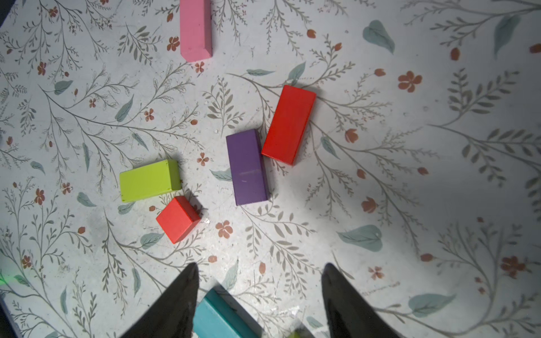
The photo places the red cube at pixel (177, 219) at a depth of 178 mm.
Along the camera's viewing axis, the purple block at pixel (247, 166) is 167 mm out.
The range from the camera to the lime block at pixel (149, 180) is 187 mm.
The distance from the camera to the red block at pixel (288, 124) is 161 mm.
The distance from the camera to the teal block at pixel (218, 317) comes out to 162 mm.
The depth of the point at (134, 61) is 222 mm.
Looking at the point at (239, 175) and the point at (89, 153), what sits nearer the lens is the point at (239, 175).
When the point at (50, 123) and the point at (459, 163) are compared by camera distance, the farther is the point at (50, 123).
